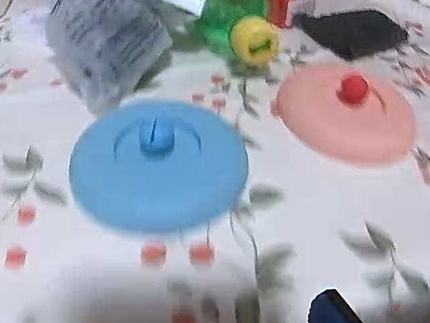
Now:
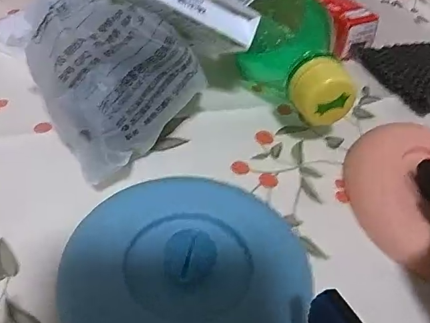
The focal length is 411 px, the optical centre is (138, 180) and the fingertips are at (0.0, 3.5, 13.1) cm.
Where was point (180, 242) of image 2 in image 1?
[148, 126]
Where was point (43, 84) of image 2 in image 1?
[59, 45]
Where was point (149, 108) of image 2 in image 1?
[131, 55]
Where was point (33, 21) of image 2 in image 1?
[49, 5]
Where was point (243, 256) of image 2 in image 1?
[194, 138]
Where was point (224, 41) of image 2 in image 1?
[181, 12]
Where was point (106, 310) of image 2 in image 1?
[102, 174]
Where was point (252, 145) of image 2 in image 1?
[208, 84]
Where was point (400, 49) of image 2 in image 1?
[338, 17]
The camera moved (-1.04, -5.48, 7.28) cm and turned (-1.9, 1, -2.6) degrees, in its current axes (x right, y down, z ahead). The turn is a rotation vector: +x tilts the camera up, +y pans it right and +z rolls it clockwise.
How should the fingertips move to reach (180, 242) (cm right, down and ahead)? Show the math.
In image 1: (148, 126)
Lens distortion: small
Corrected for the turn = (148, 126) rotated by (1.9, -1, 2.6) degrees = (144, 112)
Shift in y = 112 - 242 = -130 px
Pixels from centre = 112 - 180 = -68 px
Depth = (focal length × move down - pixels from centre × move ahead) / shift = (411 × (-5.48) - (-68) × 7.28) / (-130) = (-2252.28 - (-495.04)) / (-130) = -1757.24 / (-130) = 13.5 cm
Right of the camera = (x - centre x) × depth / focal length = (180 - 138) × 13.5 / 411 = 1.4 cm
Down from the camera = (y - centre y) × depth / focal length = (242 - 180) × 13.5 / 411 = 2.0 cm
Offset = (right, down, depth) - fingertips = (1.4, 2.0, 13.5) - (0.0, 3.5, 13.1) = (1.4, -1.5, 0.4) cm
Between the fingers? maybe
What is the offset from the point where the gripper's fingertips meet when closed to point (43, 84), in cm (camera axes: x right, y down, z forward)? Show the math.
In image 1: (59, 45)
Lens distortion: too large to triangulate
Depth ≈ 17.1 cm
Right of the camera ≈ -4.1 cm
Down from the camera ≈ -4.1 cm
Offset = (right, down, depth) - fingertips = (-4.1, -4.1, 17.1) - (0.0, 3.5, 13.1) = (-4.1, -7.6, 4.0) cm
Between the fingers? no
